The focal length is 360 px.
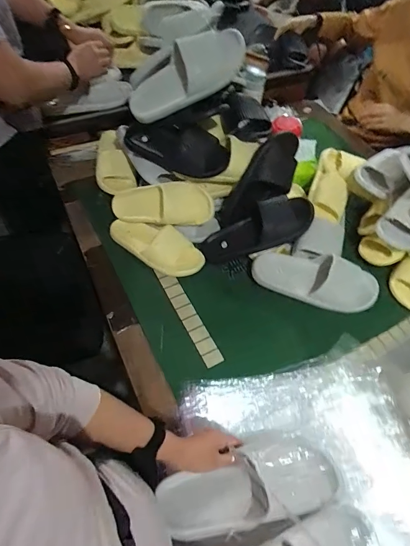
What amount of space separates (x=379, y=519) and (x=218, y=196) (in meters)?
0.728

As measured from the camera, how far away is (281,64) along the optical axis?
1170mm

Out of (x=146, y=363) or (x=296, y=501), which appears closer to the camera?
(x=296, y=501)

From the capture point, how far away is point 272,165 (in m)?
0.871

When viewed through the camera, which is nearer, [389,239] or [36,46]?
[389,239]

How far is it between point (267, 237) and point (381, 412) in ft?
1.380

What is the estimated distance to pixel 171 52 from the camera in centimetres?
80.1

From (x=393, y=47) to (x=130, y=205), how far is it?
94.2 cm

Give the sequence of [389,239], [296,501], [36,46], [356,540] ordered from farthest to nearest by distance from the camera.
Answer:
1. [36,46]
2. [389,239]
3. [296,501]
4. [356,540]

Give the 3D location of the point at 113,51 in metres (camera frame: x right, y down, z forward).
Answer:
(-0.272, -0.661, 1.084)

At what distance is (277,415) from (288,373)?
3.40 inches

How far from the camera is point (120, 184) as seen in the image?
0.937m

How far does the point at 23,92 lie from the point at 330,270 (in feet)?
2.480

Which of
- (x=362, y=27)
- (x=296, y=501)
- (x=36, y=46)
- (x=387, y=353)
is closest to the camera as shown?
(x=296, y=501)

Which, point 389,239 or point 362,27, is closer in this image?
point 389,239

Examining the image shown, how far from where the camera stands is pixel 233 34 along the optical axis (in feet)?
2.529

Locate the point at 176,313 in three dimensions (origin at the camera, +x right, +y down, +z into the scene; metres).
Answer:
(-0.064, 0.088, 0.801)

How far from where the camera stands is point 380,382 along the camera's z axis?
70.0 cm

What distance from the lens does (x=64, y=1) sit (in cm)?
108.1

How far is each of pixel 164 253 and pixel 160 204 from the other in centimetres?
11.8

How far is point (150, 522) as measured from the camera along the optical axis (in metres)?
0.418

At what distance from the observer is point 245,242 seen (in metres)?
0.869

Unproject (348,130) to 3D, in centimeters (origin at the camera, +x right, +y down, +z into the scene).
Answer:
(48.4, -48.2, 122.8)
